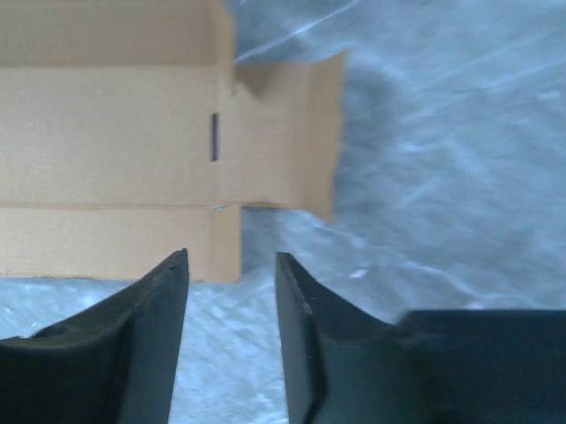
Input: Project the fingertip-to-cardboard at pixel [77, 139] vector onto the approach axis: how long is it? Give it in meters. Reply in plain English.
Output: Estimated 0.122 metres.
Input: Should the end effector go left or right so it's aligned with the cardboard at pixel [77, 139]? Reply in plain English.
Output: That's left.
